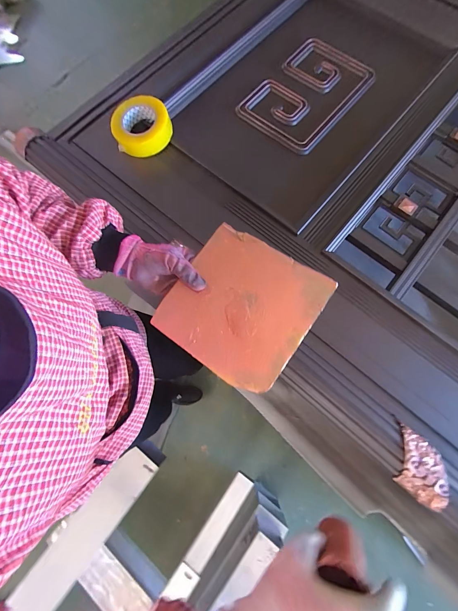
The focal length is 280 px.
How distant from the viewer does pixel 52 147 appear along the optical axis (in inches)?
23.78

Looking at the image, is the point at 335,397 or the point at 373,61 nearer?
the point at 335,397

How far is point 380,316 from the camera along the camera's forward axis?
53.3cm

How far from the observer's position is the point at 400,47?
0.688 meters

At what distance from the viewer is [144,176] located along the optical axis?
0.618 metres

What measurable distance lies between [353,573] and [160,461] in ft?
1.915

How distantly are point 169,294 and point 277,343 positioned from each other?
0.516 feet

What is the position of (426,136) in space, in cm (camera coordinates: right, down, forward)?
(49.1, -42.1, 66.2)

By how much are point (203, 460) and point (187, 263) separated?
3.481 ft

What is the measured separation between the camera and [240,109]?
0.664 meters

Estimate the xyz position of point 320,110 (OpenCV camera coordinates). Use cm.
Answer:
(23.5, -50.1, 68.4)

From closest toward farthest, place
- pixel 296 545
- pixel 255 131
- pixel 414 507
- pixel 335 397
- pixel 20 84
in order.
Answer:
pixel 296 545 → pixel 335 397 → pixel 414 507 → pixel 255 131 → pixel 20 84

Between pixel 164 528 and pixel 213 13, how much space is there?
5.670 ft

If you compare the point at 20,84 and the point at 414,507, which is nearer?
the point at 414,507

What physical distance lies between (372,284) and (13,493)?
1.928 feet

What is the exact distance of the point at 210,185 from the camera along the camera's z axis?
1.946 feet

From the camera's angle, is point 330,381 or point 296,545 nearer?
point 296,545

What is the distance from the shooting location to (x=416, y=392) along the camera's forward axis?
0.511 m

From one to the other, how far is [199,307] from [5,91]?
209.4cm

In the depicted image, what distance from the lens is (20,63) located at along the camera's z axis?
1.472 metres

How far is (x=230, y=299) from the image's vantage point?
363 millimetres

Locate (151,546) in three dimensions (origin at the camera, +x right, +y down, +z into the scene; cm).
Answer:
(-28.7, 89.2, 107.2)

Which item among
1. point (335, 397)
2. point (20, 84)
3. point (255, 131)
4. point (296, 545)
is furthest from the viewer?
point (20, 84)
